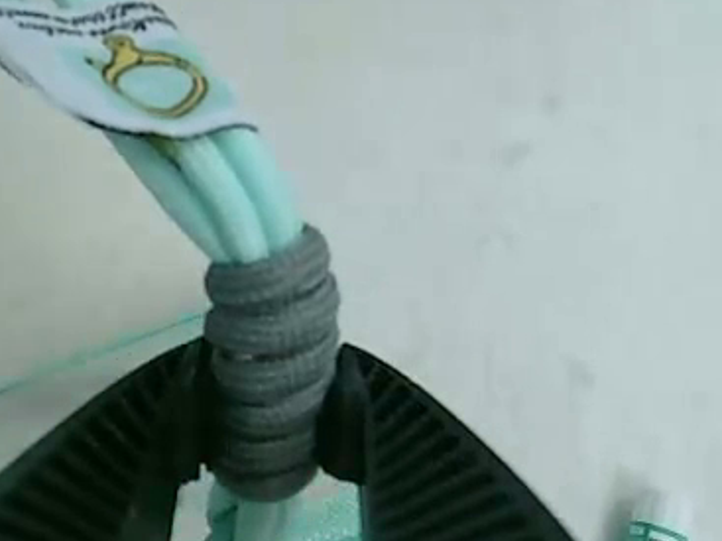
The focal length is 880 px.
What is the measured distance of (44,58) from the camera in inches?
4.52

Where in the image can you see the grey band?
(270, 325)

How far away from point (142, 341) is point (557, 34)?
0.768 feet

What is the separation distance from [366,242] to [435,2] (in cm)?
12.5

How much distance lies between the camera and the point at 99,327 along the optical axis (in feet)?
1.181

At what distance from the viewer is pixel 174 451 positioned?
0.116 m

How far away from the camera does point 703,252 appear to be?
388 mm

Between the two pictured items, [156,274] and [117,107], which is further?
[156,274]

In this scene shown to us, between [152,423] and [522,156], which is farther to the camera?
[522,156]

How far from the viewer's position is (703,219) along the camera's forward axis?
39.2cm

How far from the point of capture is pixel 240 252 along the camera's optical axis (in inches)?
4.82

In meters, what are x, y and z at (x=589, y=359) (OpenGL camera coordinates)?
(0.092, -0.036, -0.369)

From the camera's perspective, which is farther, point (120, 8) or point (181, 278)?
point (181, 278)

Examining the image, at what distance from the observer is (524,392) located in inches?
14.31

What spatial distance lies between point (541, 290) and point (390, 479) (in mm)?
280

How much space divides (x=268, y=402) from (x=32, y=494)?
0.039m

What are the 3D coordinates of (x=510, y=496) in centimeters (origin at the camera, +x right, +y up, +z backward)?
(1.7, -2.6, -10.4)

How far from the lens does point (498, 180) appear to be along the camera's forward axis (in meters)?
0.391
